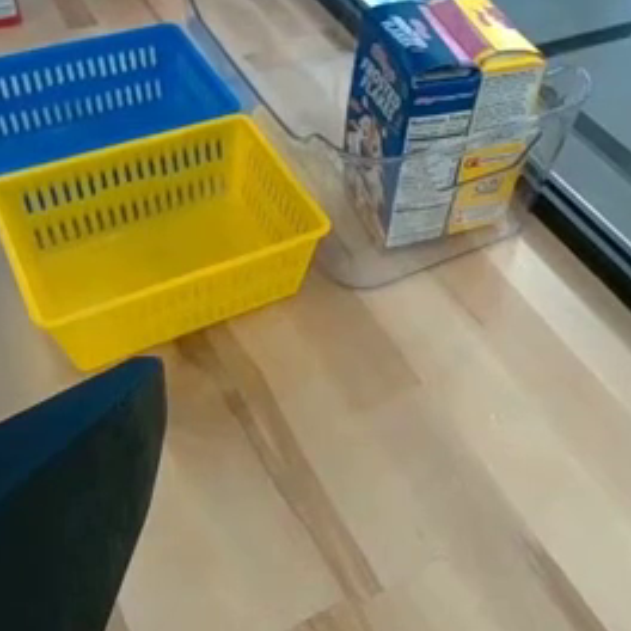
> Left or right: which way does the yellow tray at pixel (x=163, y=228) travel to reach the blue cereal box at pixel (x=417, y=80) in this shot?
right
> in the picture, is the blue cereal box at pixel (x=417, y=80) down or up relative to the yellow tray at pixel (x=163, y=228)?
up
